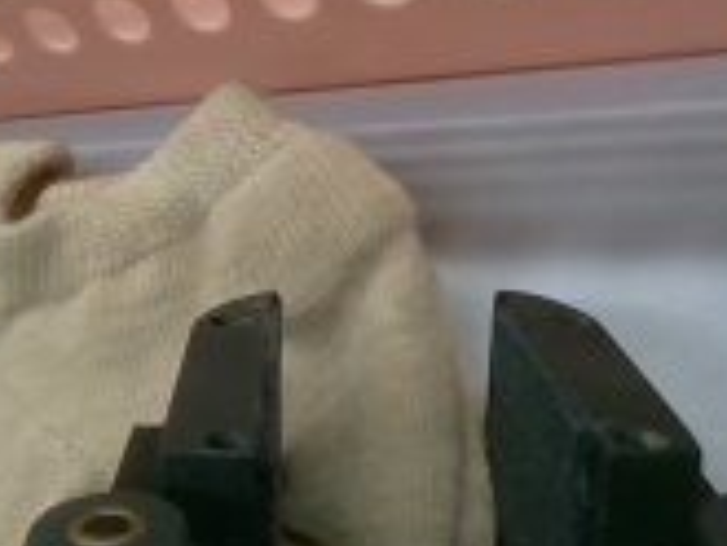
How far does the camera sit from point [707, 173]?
around 0.124m
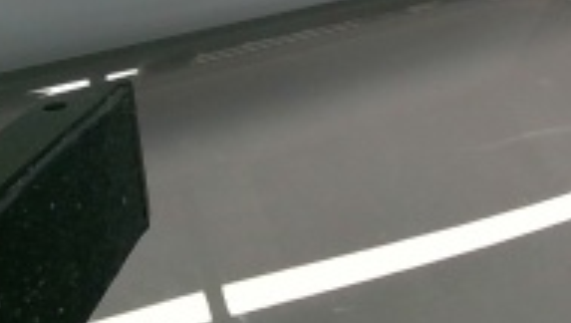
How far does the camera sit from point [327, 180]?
around 0.148m
